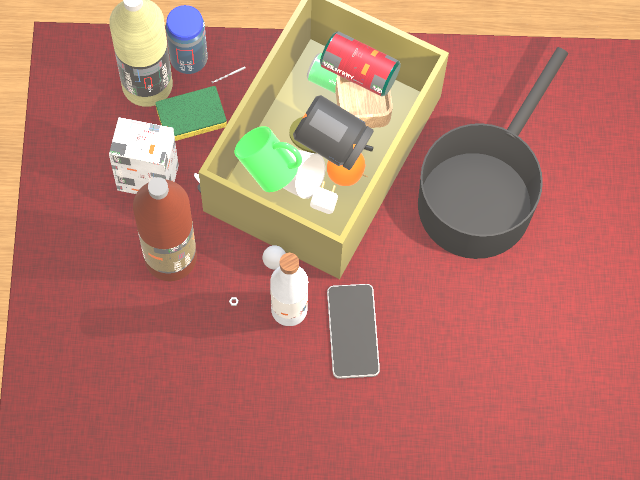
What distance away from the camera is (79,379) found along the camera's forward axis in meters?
2.931

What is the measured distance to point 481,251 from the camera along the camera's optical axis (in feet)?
9.777

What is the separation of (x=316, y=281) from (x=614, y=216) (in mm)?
519

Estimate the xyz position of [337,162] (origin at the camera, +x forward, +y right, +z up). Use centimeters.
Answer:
(292.8, 2.9, 12.6)

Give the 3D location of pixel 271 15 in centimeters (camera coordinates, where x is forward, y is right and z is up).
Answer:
(417.2, -11.3, 52.1)

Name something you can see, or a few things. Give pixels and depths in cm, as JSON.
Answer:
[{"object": "box", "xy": [142, 154], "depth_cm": 290.0}, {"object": "sponge", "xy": [192, 113], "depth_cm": 307.2}]

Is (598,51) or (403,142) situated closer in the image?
(403,142)

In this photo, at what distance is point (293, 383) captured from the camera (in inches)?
115.54

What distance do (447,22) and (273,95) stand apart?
1.181 meters

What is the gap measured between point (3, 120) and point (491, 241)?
1.533 metres

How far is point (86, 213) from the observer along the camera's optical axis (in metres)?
3.033

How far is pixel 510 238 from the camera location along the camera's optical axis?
9.705 ft

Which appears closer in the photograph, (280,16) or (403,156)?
(403,156)

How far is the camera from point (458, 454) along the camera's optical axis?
289.8 cm

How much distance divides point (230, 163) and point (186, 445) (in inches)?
18.88

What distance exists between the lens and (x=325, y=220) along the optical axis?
3032mm

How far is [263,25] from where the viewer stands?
4.163 m
